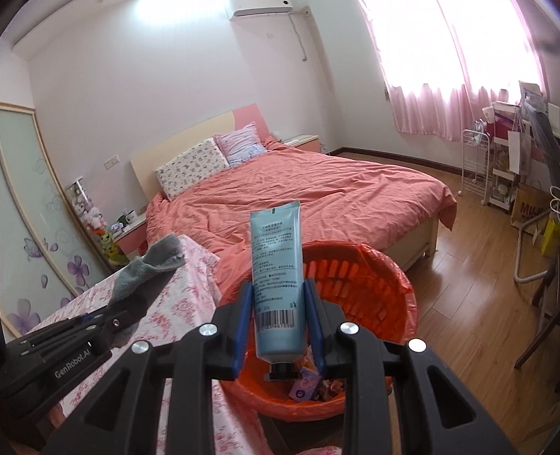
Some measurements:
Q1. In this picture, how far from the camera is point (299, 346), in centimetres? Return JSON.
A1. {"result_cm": 9.8}

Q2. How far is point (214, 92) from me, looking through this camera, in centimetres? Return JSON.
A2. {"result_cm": 209.2}

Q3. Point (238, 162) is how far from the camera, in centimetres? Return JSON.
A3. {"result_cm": 213.9}

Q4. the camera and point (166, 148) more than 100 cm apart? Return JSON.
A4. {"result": true}

